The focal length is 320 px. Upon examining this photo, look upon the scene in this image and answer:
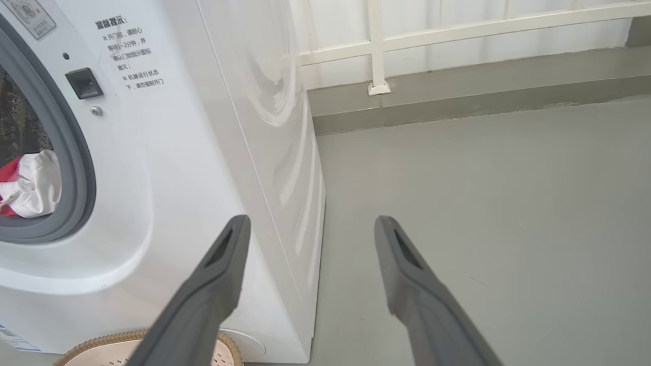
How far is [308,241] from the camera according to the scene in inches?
21.58

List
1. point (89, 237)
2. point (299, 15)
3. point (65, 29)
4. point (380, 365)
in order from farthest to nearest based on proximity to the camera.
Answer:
point (299, 15)
point (380, 365)
point (89, 237)
point (65, 29)

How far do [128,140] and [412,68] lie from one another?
3.968 feet

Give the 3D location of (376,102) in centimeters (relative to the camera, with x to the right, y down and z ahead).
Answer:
(17.8, -27.8, 113.9)

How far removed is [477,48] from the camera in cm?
122.9

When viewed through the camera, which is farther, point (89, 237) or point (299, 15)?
point (299, 15)

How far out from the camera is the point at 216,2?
0.266 m

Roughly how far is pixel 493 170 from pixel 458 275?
1.150 feet

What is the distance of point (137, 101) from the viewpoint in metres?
0.227

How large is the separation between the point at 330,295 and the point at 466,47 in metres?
1.085

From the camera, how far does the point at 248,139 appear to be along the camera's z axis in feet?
1.017

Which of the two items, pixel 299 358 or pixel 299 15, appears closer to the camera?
pixel 299 358

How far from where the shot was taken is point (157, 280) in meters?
0.358

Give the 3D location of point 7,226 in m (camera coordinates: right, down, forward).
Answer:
(-0.395, 0.053, 0.358)

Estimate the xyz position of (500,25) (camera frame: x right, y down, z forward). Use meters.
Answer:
(0.568, -0.513, 1.090)

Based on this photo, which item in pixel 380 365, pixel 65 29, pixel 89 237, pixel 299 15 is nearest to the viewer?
pixel 65 29

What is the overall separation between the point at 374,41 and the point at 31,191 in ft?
3.441

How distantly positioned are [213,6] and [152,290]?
1.065 feet

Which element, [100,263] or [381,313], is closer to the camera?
[100,263]

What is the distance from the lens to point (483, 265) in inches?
23.08

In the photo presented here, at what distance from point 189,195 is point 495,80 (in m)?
1.126

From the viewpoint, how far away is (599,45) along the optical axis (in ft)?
3.895

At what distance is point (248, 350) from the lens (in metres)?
0.468
